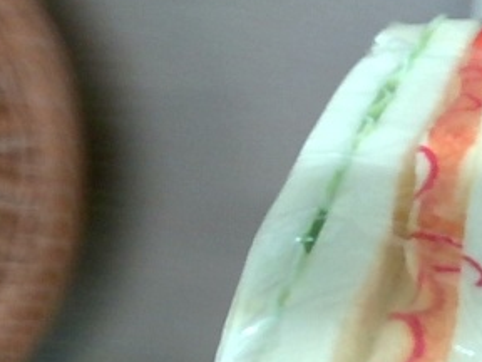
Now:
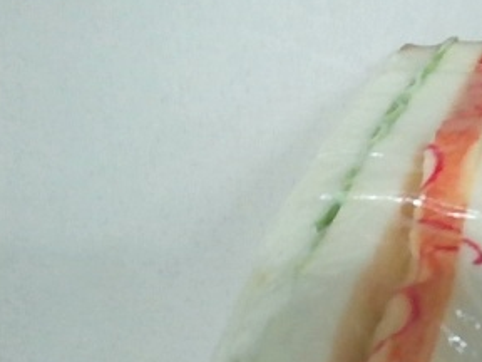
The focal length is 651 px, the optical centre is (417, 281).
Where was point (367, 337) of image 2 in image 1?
moved
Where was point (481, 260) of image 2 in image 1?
moved
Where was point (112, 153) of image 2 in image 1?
out of view
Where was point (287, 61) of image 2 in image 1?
out of view
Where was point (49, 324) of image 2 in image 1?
out of view
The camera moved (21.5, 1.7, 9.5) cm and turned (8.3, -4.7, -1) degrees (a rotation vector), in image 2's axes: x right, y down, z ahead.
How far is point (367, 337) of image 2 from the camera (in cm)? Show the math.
Match in image 1: it moved, so can't triangulate
Depth by eye ≈ 11.5 cm
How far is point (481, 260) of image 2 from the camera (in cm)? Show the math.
Match in image 1: it moved, so can't triangulate
Depth by eye ≈ 12.9 cm
